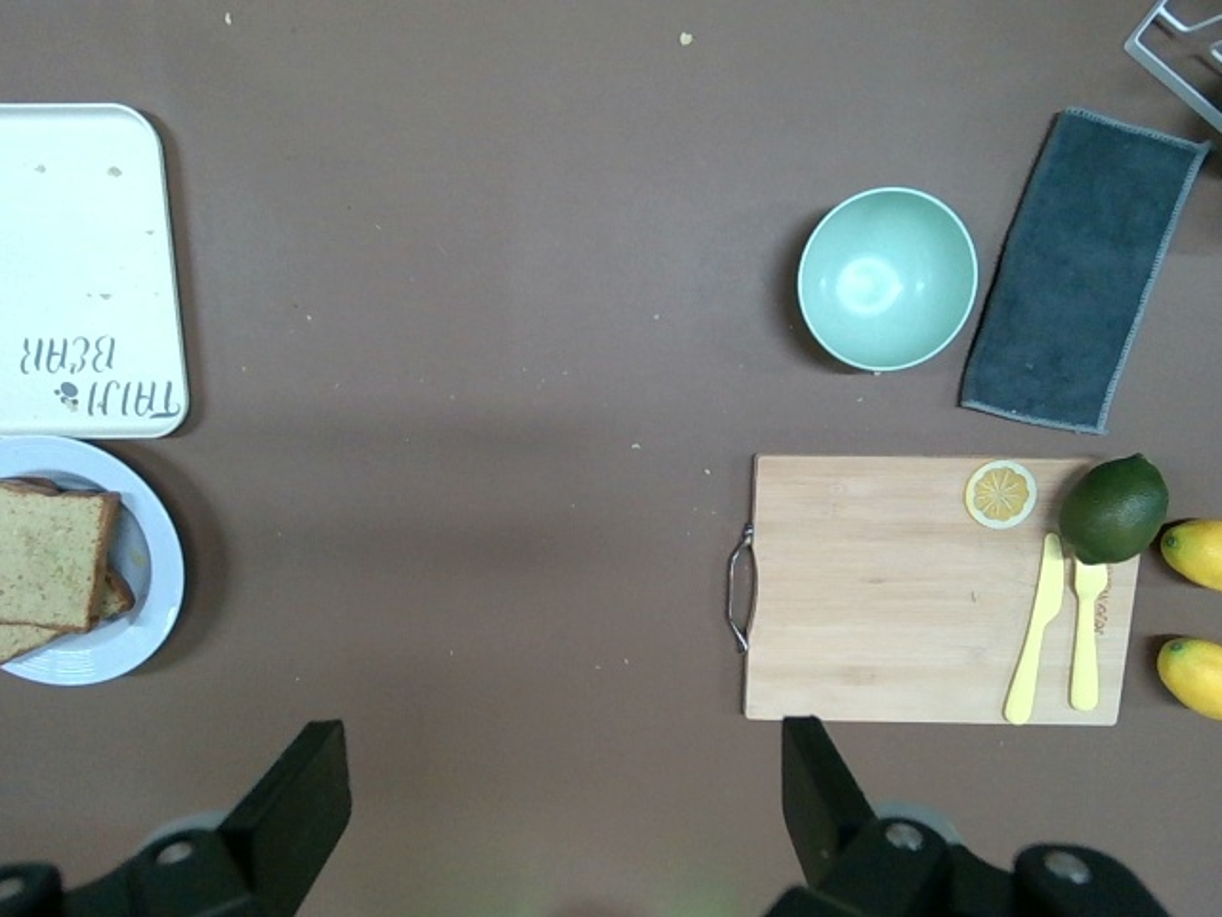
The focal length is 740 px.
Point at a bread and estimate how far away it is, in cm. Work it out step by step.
Pixel: (52, 535)
Opposite edges: (46, 628), (59, 495)
Size in pixels = √((59 - 46)² + (628 - 495)²) = 134 px
Physical size ≈ 10.9 cm
Distance = focal length · physical size / size in pixels = 740 · 10.9 / 134 = 60.2 cm
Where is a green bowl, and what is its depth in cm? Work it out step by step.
Pixel: (888, 272)
Opposite edges: (887, 188), (887, 369)
Size in pixels = 369 - 188 = 181 px
Physical size ≈ 13.4 cm
Distance = focal length · physical size / size in pixels = 740 · 13.4 / 181 = 54.8 cm
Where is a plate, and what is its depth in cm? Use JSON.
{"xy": [146, 553], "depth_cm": 63.0}
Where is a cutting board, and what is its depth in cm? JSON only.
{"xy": [892, 602], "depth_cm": 63.0}
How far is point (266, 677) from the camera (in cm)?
66.8
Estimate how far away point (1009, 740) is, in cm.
65.6
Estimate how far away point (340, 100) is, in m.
0.582
